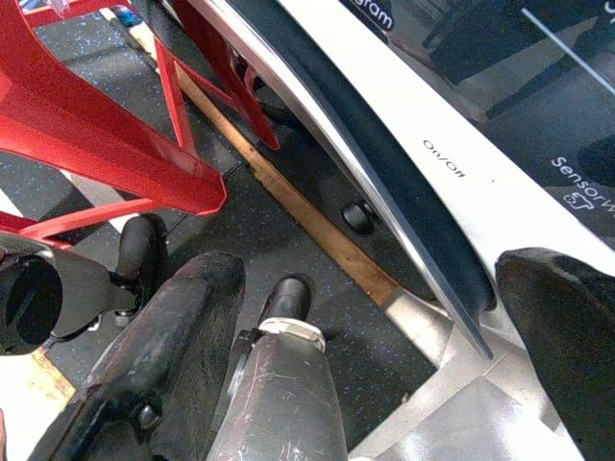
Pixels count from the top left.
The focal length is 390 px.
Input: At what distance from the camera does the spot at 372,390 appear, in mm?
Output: 657 mm
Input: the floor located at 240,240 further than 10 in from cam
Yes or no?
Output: yes
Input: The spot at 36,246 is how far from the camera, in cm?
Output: 35.7 cm
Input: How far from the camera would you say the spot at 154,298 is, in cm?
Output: 7.1 cm
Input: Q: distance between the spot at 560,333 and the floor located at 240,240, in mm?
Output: 612 mm
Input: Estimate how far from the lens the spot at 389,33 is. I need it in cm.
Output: 10.0 cm
